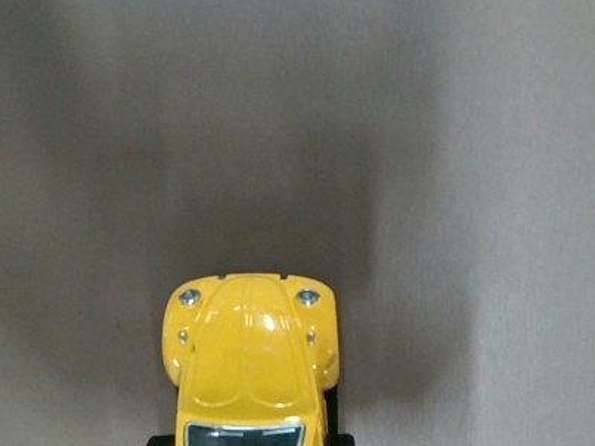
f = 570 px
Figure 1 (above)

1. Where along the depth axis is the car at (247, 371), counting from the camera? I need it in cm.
13.3cm
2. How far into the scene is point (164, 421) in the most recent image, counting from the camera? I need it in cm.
16.5cm
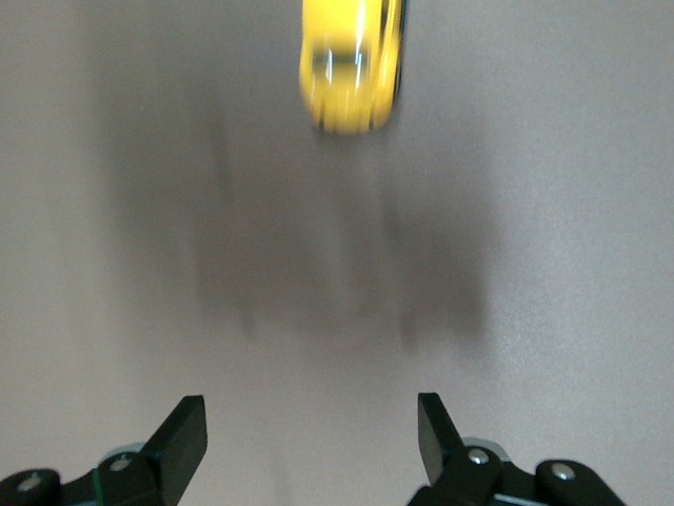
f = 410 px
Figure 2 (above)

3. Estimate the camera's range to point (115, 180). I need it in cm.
23.4cm
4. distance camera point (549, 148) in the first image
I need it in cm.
15.0cm
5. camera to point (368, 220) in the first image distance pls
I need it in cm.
15.5cm
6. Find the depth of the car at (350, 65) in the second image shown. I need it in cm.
17.7cm
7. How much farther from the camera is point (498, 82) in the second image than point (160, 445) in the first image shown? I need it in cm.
3.3cm
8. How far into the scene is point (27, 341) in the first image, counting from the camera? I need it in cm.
16.6cm
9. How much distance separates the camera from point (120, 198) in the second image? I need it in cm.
23.4cm
